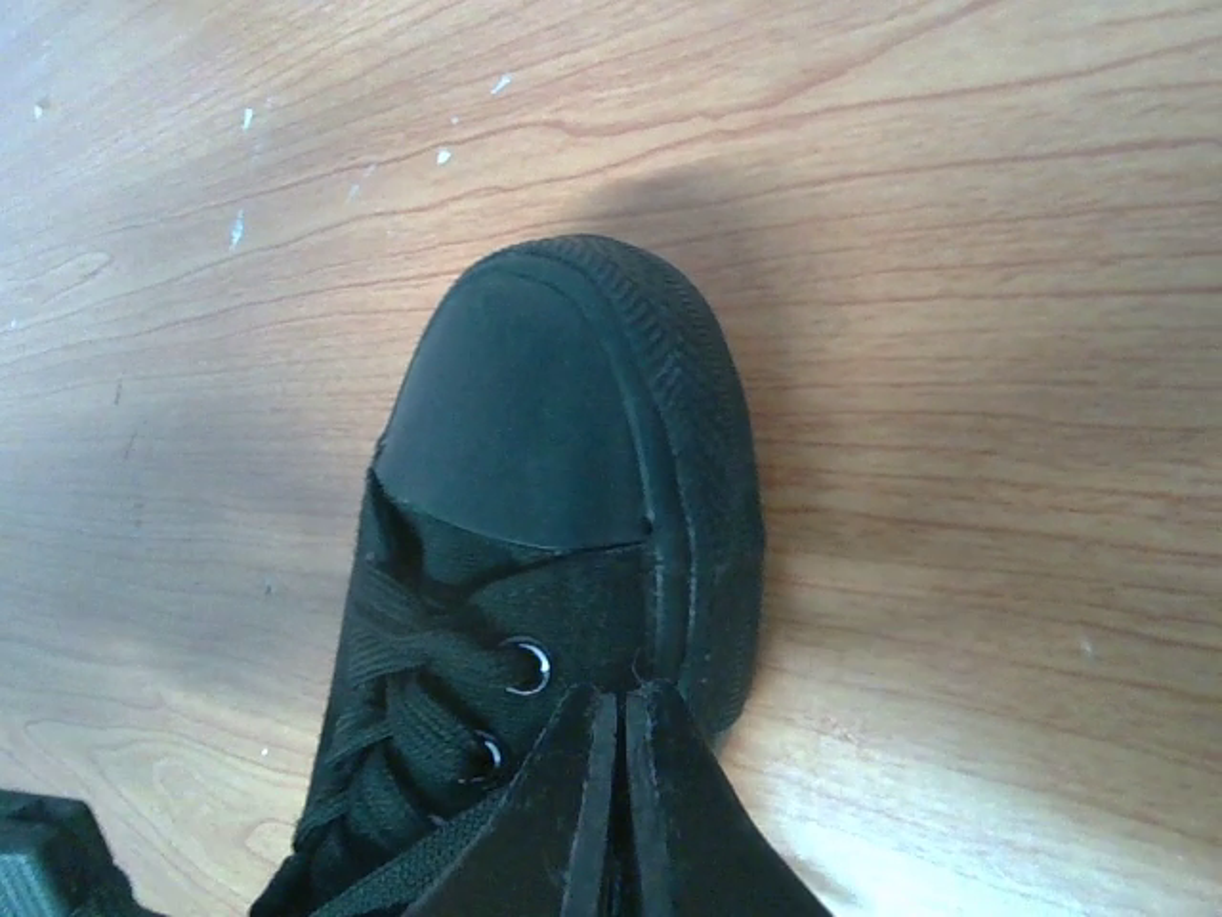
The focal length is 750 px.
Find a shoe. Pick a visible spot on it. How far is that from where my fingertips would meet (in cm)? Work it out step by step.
Where the fingertips would meet: pixel (620, 722), depth ≈ 9.5 cm
Shoe: pixel (562, 530), depth ≈ 11.4 cm
Forward = object depth - fingertip depth = 11.4 - 9.5 = 1.9 cm
Right of the fingertips ≈ -0.9 cm
Down from the fingertips ≈ -2.3 cm
Distance = sqrt(forward^2 + right^2 + down^2) = sqrt(1.9^2 + (-0.9)^2 + (-2.3)^2) = 3.1 cm
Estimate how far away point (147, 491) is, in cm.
27.9
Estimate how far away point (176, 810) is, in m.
0.251
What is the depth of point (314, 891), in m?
0.122
